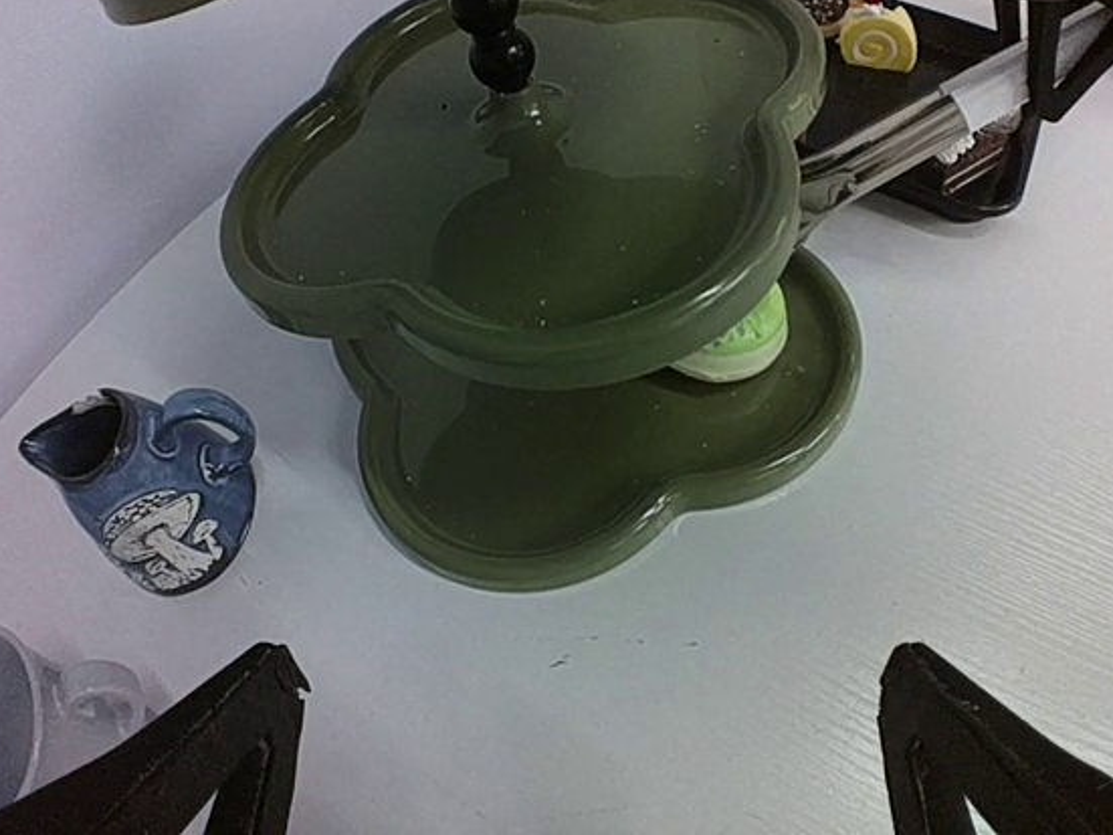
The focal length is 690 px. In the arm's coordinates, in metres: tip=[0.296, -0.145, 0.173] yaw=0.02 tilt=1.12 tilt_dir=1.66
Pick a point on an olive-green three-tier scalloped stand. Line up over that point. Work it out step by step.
Olive-green three-tier scalloped stand: at (574, 231)
Where the gripper would land: (659, 757)
Offset right in the image ≈ -0.012 m
Offset up in the image ≈ 0.140 m
Image right, in the arm's axes = (cos(yaw), sin(yaw)) = (cos(0.02), sin(0.02)) = (1.000, 0.020)
Image up, in the arm's axes = (-sin(yaw), cos(yaw)) = (-0.020, 1.000)
Move = offset right × image right + offset up × image up = -0.012 × (1.000, 0.020) + 0.140 × (-0.020, 1.000) = (-0.015, 0.140) m
Target = tip + move = (0.296, -0.145) + (-0.015, 0.140) = (0.281, -0.005) m
Length of the move = √((-0.015)² + 0.140²) = 0.141 m
Already lined up (within 0.02 m)? 0.141 ≥ 0.02, so no
